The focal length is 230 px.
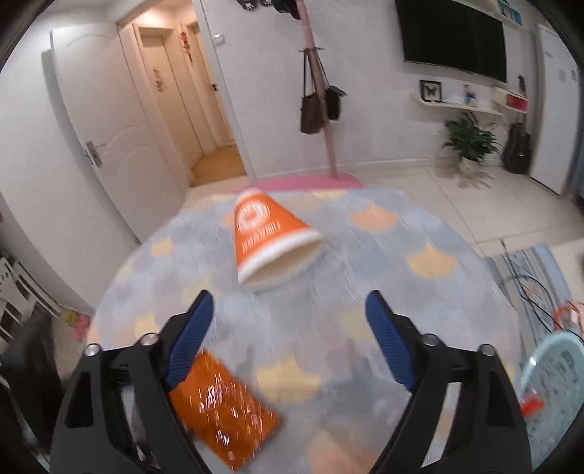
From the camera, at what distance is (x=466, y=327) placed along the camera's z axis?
0.486 feet

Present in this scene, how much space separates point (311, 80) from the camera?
1.151 meters

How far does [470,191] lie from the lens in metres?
1.282

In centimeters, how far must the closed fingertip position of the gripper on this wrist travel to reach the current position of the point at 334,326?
8.6

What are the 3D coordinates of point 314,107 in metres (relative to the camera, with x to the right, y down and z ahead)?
(0.130, -0.752, 1.147)

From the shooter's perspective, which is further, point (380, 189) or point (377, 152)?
point (377, 152)

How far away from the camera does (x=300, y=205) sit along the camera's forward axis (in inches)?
12.68

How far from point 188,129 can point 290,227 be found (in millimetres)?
3167

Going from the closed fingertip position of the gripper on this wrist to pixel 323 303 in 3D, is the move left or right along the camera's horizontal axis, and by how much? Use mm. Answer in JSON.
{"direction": "right", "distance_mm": 30}

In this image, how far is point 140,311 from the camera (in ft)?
0.819

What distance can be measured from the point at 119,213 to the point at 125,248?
261 millimetres

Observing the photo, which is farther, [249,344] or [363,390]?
[249,344]

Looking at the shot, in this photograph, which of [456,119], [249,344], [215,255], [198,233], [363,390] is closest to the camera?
[363,390]

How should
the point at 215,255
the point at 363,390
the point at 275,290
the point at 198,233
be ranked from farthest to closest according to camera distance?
the point at 198,233, the point at 215,255, the point at 275,290, the point at 363,390

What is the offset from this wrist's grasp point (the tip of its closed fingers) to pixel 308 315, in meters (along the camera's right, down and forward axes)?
(0.015, 0.039, 0.076)

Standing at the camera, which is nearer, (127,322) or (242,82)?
(127,322)

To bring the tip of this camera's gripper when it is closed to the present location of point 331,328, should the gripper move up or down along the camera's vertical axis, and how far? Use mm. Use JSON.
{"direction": "down", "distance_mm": 47}

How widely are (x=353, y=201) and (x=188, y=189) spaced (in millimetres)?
2328

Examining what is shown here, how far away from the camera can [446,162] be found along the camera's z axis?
1526 mm

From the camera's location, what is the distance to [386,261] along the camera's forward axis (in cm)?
22.4

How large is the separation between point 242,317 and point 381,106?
1.677 metres

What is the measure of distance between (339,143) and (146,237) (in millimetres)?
1667

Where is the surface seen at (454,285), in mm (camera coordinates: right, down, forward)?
(166, 49, 181)

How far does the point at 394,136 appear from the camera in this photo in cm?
149.0

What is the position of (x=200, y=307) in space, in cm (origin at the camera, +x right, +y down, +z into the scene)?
(-4.2, 3.3, 9.4)

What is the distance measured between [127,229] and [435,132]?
8.212 feet

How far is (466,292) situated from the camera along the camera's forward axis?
0.170 m
